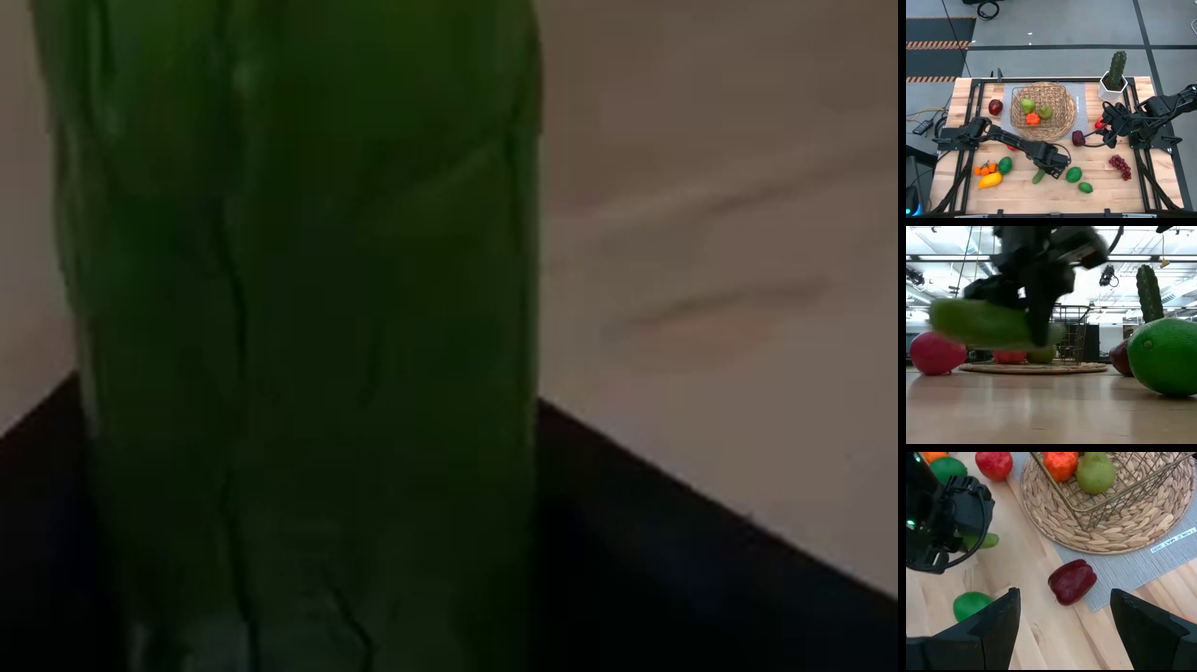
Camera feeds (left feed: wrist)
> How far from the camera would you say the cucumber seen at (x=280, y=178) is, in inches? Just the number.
2.7
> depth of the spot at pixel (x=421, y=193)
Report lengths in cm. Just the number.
7.2
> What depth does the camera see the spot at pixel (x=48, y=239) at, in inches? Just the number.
5.5
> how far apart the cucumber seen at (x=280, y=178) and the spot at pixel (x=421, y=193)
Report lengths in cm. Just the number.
0.8
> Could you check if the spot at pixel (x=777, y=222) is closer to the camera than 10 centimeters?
No
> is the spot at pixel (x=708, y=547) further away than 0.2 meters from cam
No
